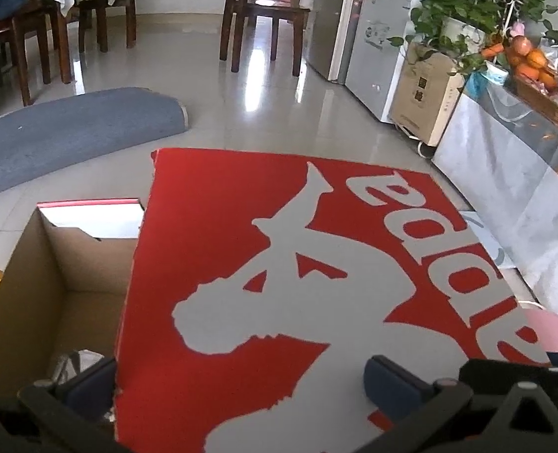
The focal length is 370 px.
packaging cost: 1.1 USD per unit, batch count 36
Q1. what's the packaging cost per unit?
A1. 1.1 USD

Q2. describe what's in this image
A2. A red box with a pale figure and lettering on it is held up close to the camera, with an open cardboard box to its left and a shiny tiled floor, wooden chairs, and fruit and a leafy plant behind.

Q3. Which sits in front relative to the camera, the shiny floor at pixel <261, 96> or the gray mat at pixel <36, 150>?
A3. gray mat

